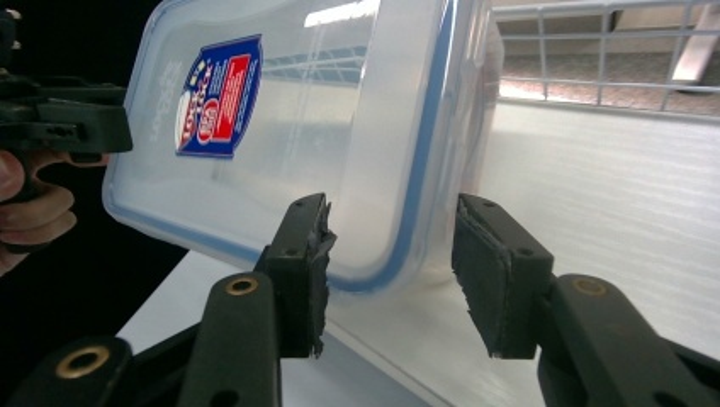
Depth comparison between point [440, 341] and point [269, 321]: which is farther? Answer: point [440, 341]
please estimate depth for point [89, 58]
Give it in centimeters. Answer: 83.0cm
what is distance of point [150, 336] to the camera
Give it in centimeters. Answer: 49.6cm
